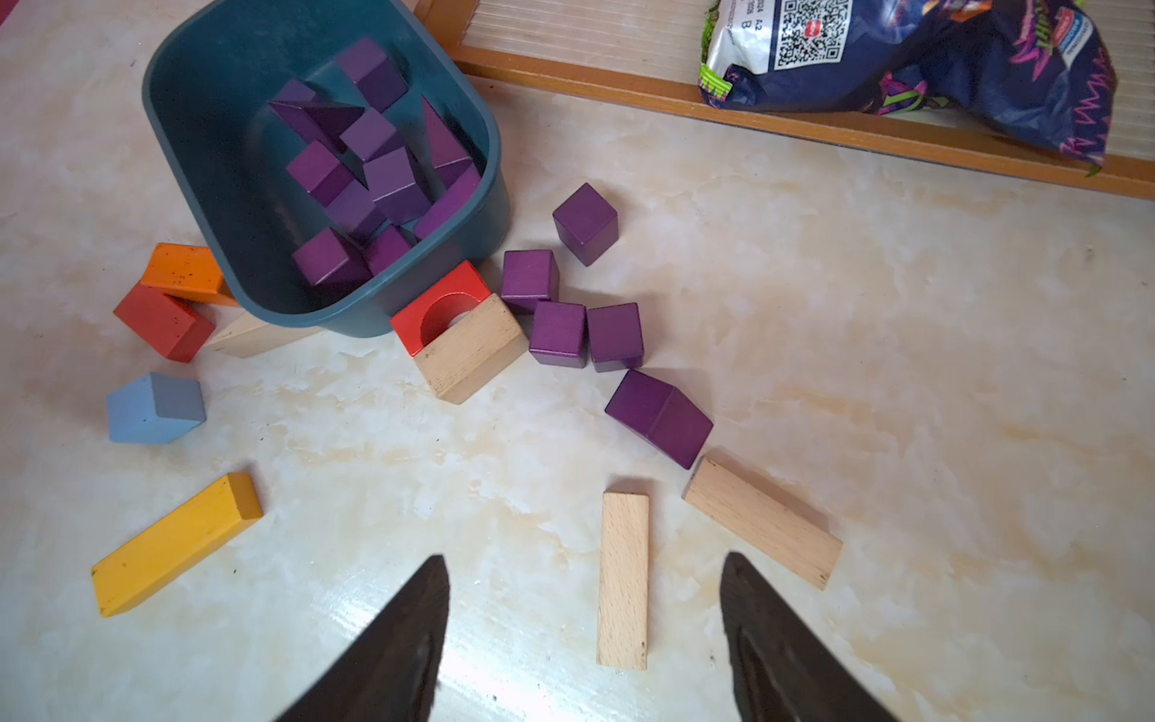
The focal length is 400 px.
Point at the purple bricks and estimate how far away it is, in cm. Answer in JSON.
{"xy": [659, 415], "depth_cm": 21.1}
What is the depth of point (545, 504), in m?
0.233
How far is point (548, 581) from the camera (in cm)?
22.2
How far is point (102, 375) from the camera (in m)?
0.281
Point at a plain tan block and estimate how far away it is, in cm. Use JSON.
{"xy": [623, 581], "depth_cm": 20.8}
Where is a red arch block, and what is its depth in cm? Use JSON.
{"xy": [440, 300], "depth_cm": 24.0}
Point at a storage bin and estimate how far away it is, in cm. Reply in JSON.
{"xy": [206, 143], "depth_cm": 27.1}
